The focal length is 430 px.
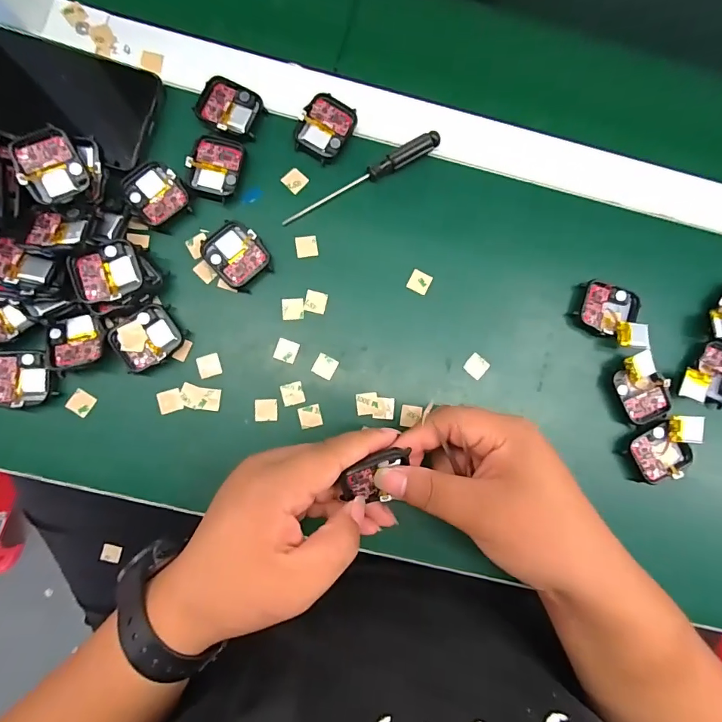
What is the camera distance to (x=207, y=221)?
12.32 inches

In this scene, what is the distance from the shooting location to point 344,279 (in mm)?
317

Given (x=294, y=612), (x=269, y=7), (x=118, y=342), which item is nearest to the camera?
(x=294, y=612)

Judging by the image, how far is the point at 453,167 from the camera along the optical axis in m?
0.326

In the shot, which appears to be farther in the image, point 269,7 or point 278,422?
point 269,7

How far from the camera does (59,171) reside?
0.909 feet

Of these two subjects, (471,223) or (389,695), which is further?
(471,223)

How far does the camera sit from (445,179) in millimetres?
327

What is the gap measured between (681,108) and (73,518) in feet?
2.390

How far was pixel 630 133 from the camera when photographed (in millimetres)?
498

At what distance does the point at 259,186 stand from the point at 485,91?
42.1cm

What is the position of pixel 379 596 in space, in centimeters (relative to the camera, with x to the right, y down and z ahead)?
(1.3, 16.7, 30.1)

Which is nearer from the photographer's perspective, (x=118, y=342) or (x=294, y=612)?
(x=294, y=612)

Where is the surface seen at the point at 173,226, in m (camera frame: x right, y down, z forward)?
(-0.137, -0.098, 0.311)

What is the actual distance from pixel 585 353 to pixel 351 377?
0.597ft

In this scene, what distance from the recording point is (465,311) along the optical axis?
323 millimetres

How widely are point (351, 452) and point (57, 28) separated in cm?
37.7

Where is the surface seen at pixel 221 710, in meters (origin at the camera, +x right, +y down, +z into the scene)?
(-0.075, 0.188, 0.229)

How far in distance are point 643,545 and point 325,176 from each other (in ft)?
2.089

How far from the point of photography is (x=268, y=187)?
31.6 cm

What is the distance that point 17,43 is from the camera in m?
0.323

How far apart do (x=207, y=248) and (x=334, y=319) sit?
0.103 m

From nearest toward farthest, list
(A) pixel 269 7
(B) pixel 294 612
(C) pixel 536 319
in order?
(B) pixel 294 612 < (C) pixel 536 319 < (A) pixel 269 7
